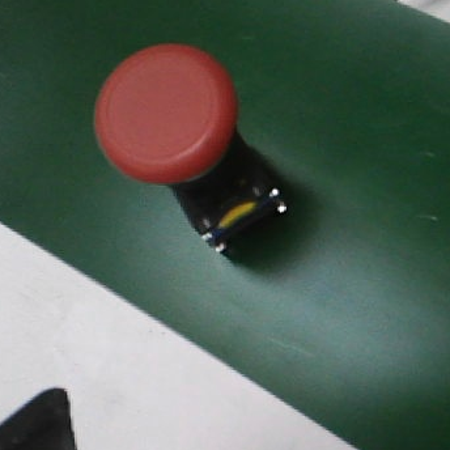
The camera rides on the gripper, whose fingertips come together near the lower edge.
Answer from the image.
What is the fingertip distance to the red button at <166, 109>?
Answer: Around 8.6 cm
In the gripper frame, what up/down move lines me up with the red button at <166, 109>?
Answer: Up by 4.8 cm
